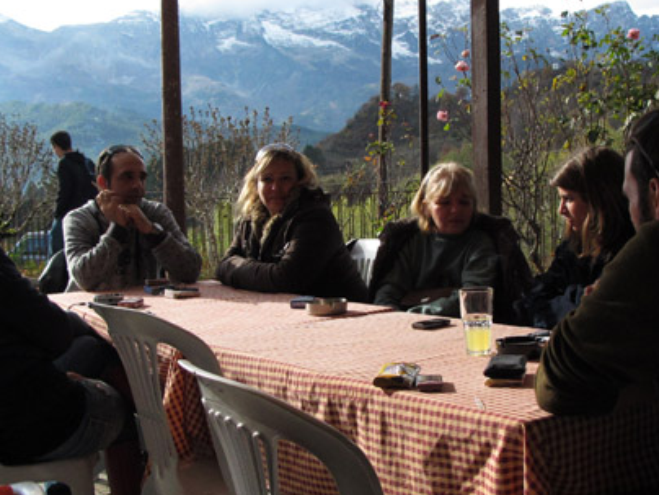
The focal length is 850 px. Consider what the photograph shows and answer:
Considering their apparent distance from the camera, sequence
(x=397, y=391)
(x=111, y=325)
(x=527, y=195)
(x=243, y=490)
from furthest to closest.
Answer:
(x=527, y=195)
(x=111, y=325)
(x=397, y=391)
(x=243, y=490)

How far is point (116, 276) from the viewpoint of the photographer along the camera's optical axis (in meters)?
3.98

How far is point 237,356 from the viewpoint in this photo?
2.27 metres

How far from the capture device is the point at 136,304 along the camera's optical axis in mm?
3438

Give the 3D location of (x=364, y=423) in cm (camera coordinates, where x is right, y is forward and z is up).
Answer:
(8, 181, -38)

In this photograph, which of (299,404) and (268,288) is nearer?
(299,404)

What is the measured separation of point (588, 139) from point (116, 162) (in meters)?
4.31

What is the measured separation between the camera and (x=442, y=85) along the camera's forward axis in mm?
8050

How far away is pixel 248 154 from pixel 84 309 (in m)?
7.24

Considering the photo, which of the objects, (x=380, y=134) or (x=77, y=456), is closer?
(x=77, y=456)

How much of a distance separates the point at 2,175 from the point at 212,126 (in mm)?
4830

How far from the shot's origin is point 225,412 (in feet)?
4.50

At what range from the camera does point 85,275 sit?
3852mm

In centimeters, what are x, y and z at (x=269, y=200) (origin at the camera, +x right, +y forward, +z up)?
(-28, 400, 22)

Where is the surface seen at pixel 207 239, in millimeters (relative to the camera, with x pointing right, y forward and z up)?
(-1408, 9932, 93)

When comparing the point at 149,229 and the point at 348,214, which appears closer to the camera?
the point at 149,229

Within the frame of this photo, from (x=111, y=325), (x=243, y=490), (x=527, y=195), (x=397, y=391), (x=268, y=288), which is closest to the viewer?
(x=243, y=490)

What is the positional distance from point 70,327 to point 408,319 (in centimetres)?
110

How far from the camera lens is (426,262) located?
12.7ft

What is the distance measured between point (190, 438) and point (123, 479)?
60 cm

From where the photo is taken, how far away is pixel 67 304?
3.54m

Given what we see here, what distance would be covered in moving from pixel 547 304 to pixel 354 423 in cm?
155

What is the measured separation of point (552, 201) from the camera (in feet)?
23.9
